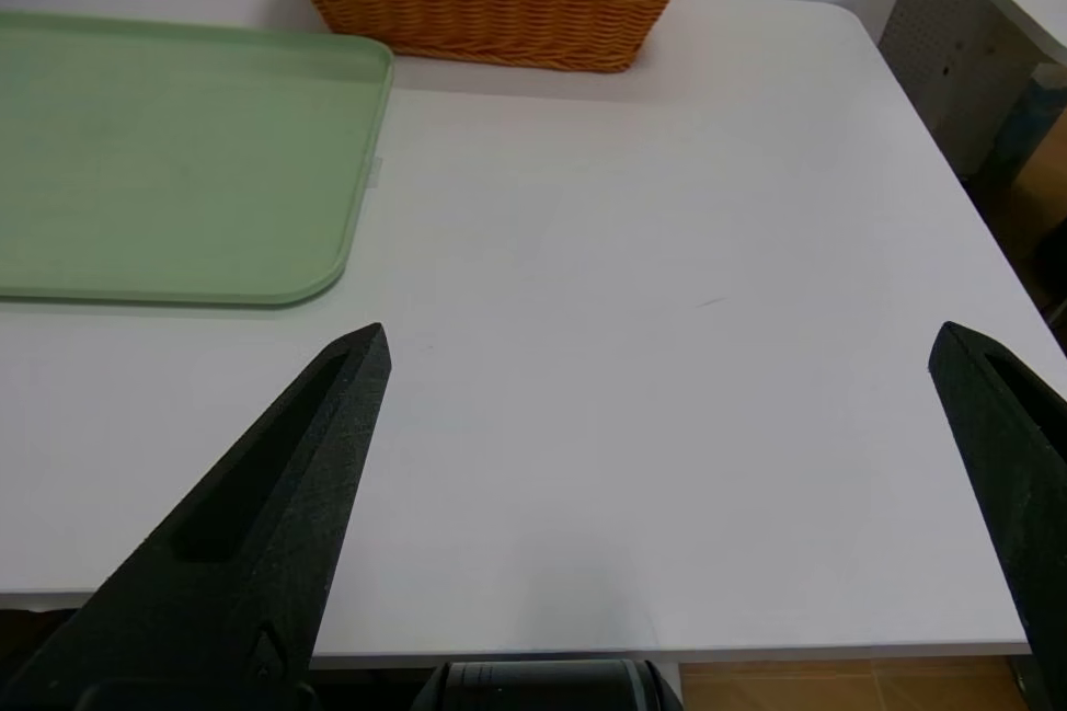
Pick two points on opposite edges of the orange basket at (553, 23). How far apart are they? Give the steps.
Actual size ≈ 23.4 cm
Edges: (328, 25), (653, 25)
Apparent size = 653 - 328 = 325 px
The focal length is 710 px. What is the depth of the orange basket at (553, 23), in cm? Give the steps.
Distance from the camera = focal length · actual size / apparent size = 710 · 23.4 / 325 = 51.1 cm
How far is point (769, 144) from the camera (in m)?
0.500
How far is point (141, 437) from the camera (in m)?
0.302
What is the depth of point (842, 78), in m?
0.578
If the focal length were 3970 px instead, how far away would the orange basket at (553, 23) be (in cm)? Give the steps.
Distance from the camera = focal length · actual size / apparent size = 3970 · 23.4 / 325 = 285.8 cm
